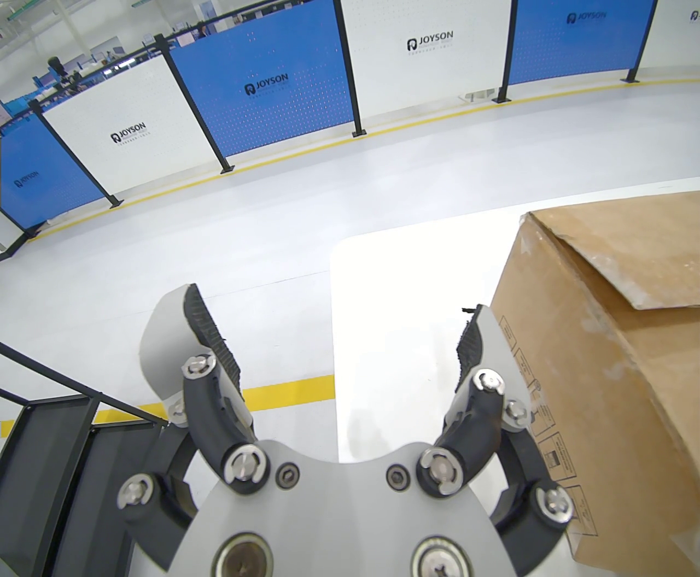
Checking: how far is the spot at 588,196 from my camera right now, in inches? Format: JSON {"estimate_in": 17.1}
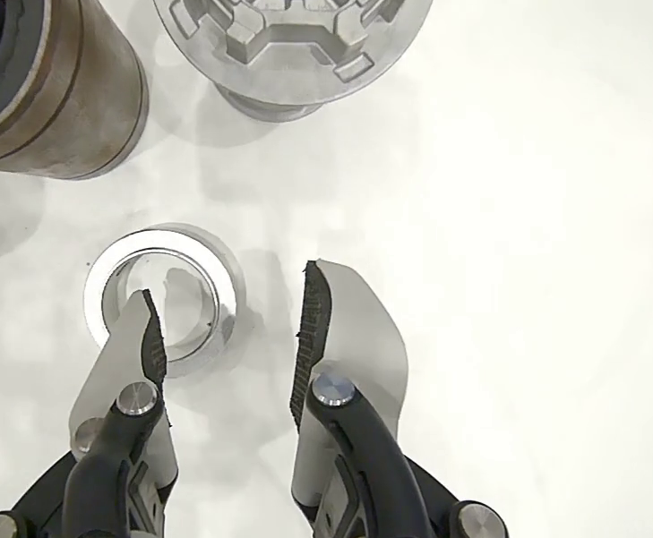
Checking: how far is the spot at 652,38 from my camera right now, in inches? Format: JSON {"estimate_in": 6.2}
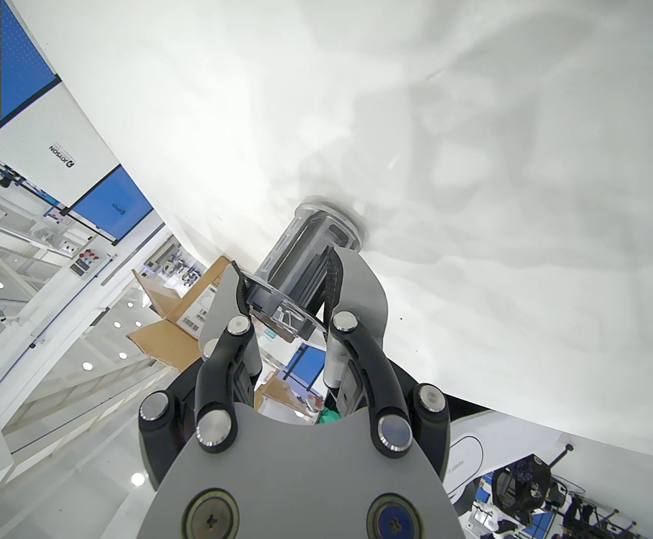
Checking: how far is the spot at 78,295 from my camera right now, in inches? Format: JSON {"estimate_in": 156.3}
